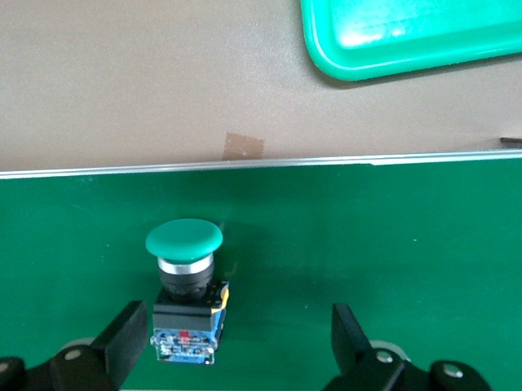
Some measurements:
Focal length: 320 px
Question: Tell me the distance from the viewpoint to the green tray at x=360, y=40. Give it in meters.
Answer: That's 0.213 m.

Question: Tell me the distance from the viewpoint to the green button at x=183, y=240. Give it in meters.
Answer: That's 0.164 m.

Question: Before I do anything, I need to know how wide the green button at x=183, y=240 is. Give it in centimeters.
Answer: That'd be about 3.9 cm.

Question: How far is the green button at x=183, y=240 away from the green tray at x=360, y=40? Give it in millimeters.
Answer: Somewhere around 175 mm.

